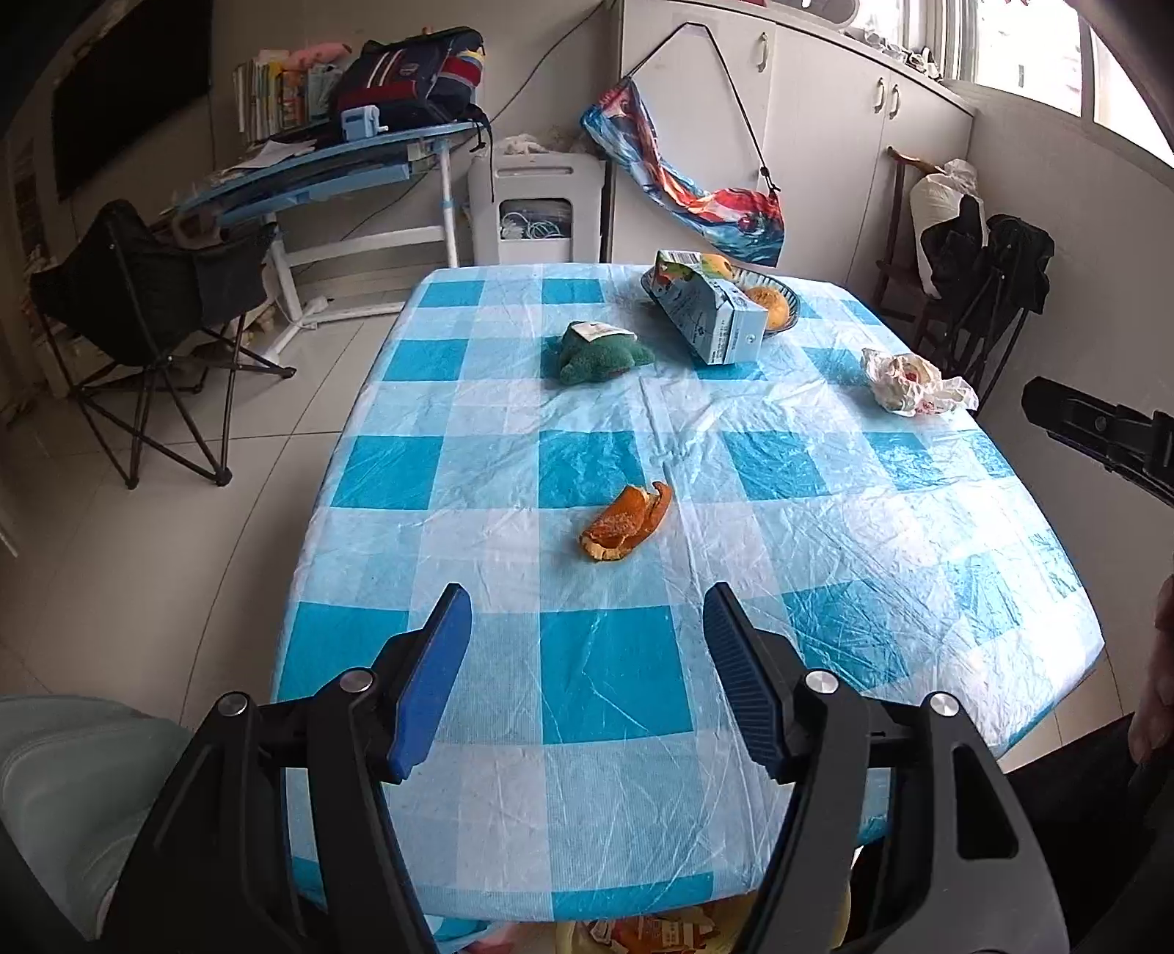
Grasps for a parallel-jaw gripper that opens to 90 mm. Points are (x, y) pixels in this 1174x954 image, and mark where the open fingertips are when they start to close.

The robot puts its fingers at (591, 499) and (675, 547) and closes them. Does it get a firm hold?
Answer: Yes

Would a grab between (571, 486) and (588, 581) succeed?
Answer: No

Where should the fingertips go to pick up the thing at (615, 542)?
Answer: [[547, 552], [694, 501]]

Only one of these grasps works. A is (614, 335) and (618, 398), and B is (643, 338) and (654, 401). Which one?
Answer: A

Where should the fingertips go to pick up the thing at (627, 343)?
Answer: [[545, 358], [667, 368]]

